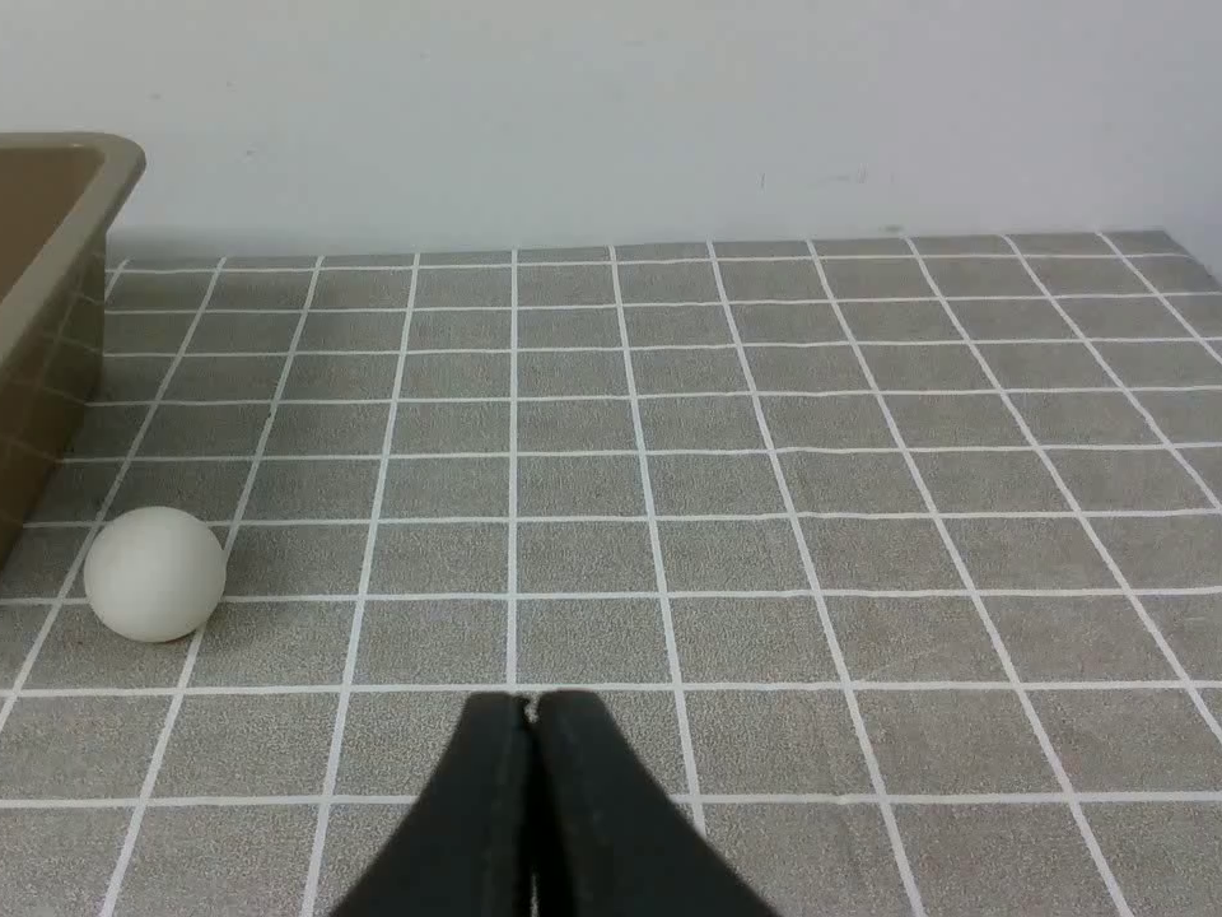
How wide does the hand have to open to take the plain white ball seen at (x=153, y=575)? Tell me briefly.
Looks like 40 mm.
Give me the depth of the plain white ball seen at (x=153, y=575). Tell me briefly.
Roughly 334 mm from the viewpoint.
